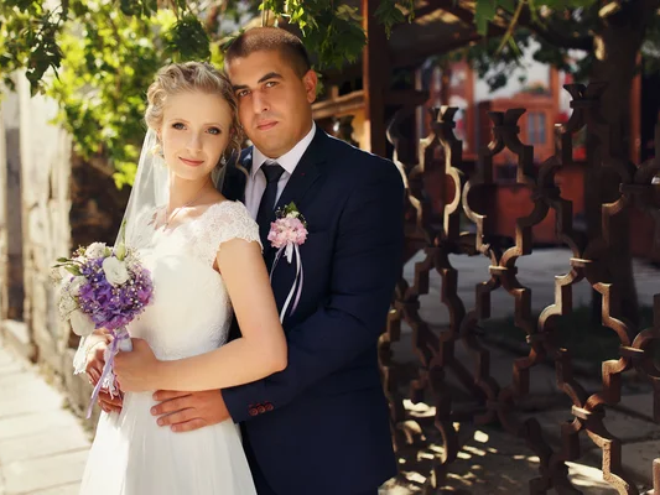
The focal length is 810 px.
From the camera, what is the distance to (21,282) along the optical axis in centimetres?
948

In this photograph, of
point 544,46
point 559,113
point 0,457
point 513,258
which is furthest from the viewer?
point 559,113

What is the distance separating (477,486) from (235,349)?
219cm

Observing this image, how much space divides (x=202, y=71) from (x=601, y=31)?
5408 mm

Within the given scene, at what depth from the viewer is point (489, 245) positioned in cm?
322

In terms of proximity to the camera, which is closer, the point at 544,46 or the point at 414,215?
the point at 414,215

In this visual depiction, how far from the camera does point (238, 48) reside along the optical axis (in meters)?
2.38

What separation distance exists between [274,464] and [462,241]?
4.91 ft

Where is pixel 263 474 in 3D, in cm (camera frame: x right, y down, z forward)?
(-20, 67, 239)

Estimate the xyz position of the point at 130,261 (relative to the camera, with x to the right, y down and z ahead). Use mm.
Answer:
(-527, 38, 2141)

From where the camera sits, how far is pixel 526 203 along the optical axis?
583 inches

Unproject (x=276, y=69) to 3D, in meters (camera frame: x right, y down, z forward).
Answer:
(-0.15, -0.51, 2.34)

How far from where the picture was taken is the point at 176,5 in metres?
3.55

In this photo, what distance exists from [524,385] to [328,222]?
1.33 meters

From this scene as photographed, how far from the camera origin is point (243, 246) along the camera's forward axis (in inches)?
85.0

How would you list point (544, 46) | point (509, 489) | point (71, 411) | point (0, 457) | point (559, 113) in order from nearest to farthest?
point (509, 489) < point (0, 457) < point (71, 411) < point (544, 46) < point (559, 113)

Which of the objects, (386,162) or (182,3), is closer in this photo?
(386,162)

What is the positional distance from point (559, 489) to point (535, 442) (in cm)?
19

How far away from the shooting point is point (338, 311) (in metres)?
2.22

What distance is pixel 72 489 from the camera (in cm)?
451

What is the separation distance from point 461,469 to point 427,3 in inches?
99.5

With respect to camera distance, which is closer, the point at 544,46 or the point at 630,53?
the point at 630,53

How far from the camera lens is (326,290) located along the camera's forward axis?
2334 millimetres
